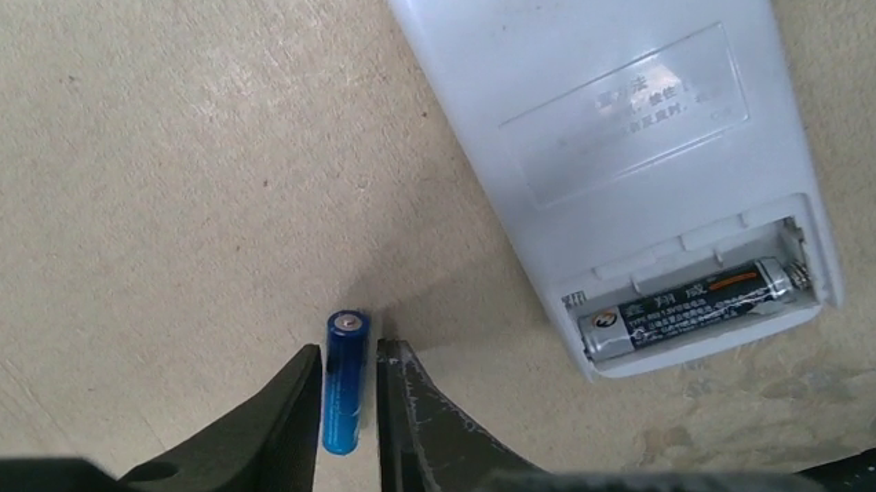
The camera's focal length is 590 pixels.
<question>Suppose a detector swapped the horizontal pixel positions of the dark battery seen at (703,303) and the bright blue battery seen at (345,365), with x growing rightward. Would the x-value it gives the bright blue battery seen at (345,365) be too small or too large?</question>
<answer>Too large</answer>
<question>Which direction, left or right, do you sweep the dark battery seen at (703,303) to get it closer to the gripper, as the camera sees it?</question>
<answer>Left</answer>
